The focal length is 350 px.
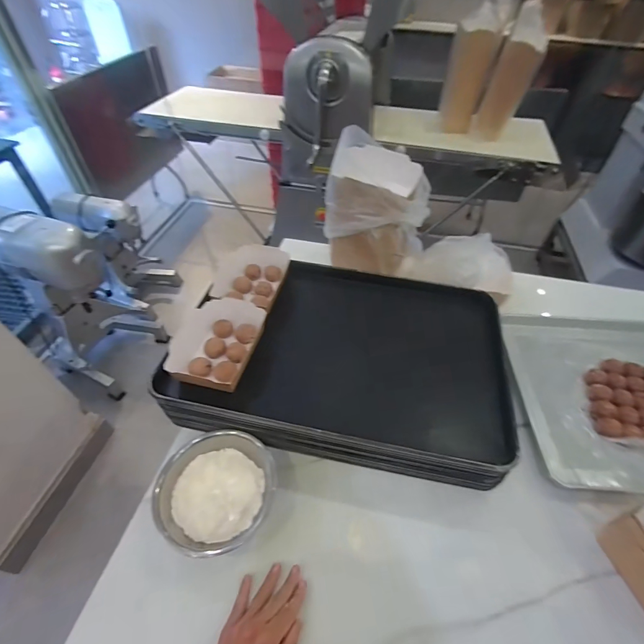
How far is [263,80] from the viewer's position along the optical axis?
231.6 cm

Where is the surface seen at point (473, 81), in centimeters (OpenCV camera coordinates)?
(65.1, -102.3, 152.8)

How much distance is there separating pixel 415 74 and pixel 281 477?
7.007 ft

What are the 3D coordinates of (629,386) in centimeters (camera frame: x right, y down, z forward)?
(62.7, 13.2, 69.3)

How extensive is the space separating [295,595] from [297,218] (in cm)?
162.6

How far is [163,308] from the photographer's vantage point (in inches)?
82.64

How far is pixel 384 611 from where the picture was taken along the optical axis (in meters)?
0.490

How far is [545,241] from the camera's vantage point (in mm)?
2361

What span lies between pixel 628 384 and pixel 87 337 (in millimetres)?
2048

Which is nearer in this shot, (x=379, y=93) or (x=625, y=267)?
(x=625, y=267)

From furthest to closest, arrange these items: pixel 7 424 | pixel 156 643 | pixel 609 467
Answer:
pixel 7 424 → pixel 609 467 → pixel 156 643

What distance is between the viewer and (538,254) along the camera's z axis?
241.5 centimetres

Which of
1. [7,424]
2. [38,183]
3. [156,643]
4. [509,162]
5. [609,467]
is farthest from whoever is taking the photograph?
[38,183]

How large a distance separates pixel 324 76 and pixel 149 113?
0.946 meters

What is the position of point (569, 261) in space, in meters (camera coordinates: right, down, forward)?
(1.465, -0.353, 2.054)

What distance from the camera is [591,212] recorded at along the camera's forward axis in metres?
1.928

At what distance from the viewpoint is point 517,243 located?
2.494 metres

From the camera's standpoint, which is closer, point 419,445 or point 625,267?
point 419,445

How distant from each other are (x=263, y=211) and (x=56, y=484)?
1.569 metres

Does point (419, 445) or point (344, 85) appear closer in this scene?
point (419, 445)

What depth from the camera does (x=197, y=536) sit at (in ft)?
1.725

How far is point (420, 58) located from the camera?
1850 millimetres

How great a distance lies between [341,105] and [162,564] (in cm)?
156.9
